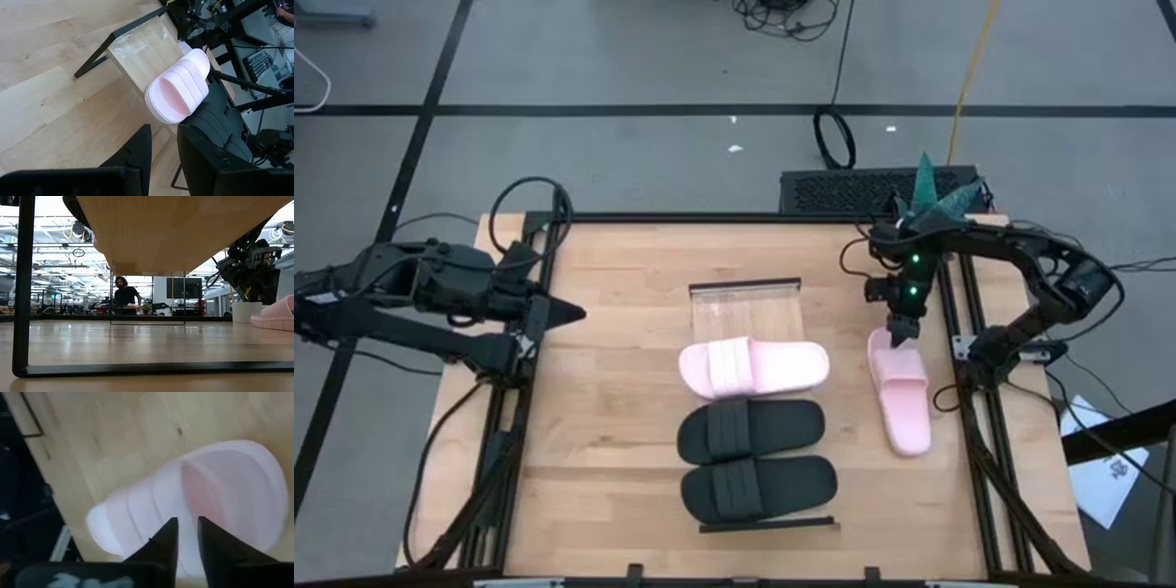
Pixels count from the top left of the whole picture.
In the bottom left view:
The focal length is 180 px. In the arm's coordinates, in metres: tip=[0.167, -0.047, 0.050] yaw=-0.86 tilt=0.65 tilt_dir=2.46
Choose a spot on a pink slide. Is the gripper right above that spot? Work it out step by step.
Pink slide: pixel (225, 498)
Where the gripper would land: (216, 497)
Error right in the image: about 0.006 m
Error up in the image: about 0.000 m
Image right, in the arm's axes = (cos(yaw), sin(yaw)) = (cos(-0.86), sin(-0.86)) = (0.652, -0.758)
Image up, in the arm's axes = (-sin(yaw), cos(yaw)) = (0.758, 0.652)
Move = error right * image right + error up * image up = 0.006 * (0.652, -0.758) + 0.000 * (0.758, 0.652) = (0.004, -0.005) m
New position = tip + move = (0.167, -0.047) + (0.004, -0.005) = (0.171, -0.052) m
Length of the move = sqrt(0.004^2 + (-0.005)^2) = 0.006 m
Lined up (within 0.02 m)? 0.006 < 0.02, so yes
